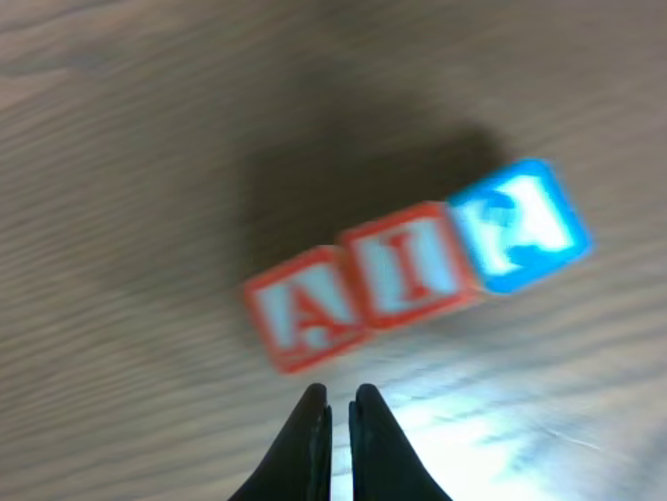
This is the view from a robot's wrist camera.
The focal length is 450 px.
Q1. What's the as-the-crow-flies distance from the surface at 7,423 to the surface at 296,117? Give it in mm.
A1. ~157mm

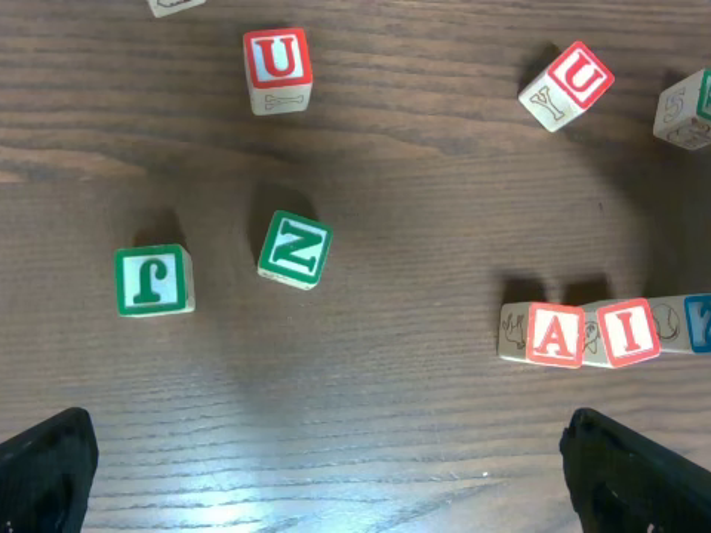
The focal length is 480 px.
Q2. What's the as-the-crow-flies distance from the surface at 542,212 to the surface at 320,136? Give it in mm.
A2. ~134mm

